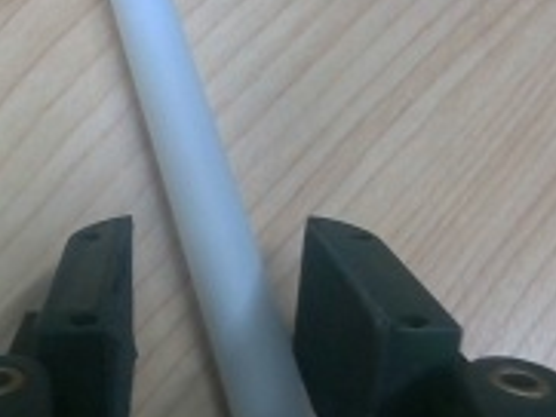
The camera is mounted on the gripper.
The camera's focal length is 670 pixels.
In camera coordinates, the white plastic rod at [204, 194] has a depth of 11.4 cm.
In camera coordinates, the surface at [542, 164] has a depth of 13.5 cm.
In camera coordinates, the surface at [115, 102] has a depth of 12.7 cm.
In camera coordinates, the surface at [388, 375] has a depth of 7.4 cm.
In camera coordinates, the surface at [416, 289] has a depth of 8.1 cm.
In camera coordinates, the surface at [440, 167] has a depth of 13.2 cm.
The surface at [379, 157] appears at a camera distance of 13.1 cm.
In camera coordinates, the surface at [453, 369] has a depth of 7.5 cm.
